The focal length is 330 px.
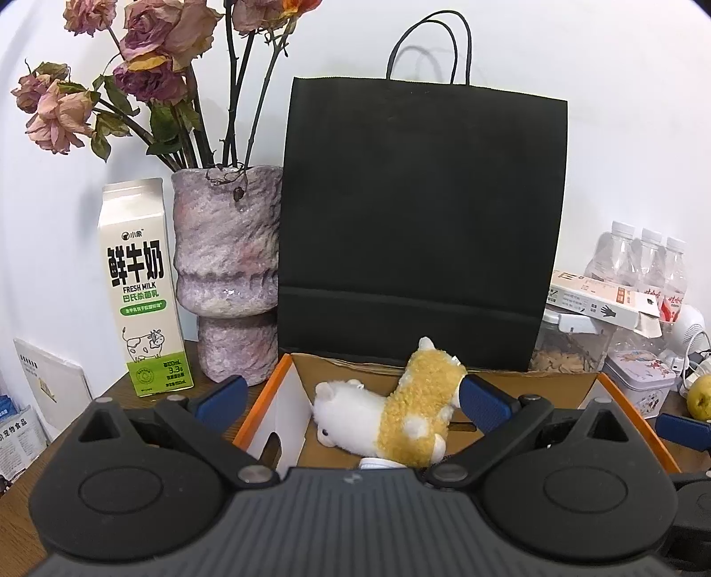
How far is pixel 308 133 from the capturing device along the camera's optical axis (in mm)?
260

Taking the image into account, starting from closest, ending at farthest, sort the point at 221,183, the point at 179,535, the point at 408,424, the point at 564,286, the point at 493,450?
the point at 179,535, the point at 493,450, the point at 408,424, the point at 221,183, the point at 564,286

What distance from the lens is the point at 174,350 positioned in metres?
0.314

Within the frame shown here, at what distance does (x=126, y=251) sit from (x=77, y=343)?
1.618 ft

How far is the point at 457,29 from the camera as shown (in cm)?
28.8

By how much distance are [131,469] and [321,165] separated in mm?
263

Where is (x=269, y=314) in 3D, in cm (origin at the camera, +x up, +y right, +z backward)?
(-2.0, -9.1, -34.7)

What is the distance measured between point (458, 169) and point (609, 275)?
26.8 centimetres

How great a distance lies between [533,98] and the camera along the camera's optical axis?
0.211 metres

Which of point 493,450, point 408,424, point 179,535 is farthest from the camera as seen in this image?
point 408,424

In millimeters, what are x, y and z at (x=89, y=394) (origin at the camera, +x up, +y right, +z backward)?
(-237, -634, -583)

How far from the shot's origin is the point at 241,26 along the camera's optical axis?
6.84 inches

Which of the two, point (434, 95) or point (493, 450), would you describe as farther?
point (434, 95)

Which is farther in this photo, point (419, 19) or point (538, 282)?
point (419, 19)

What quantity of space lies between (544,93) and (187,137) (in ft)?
1.324

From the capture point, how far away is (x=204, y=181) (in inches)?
10.28

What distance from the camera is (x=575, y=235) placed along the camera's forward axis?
1.155ft

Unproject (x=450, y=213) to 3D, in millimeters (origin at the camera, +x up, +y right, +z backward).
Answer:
(69, 81, -263)

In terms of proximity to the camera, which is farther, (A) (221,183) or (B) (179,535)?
(A) (221,183)

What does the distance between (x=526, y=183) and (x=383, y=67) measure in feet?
0.720

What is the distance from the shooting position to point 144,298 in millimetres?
282

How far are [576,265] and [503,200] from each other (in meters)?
0.210

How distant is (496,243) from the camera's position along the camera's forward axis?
0.856 feet
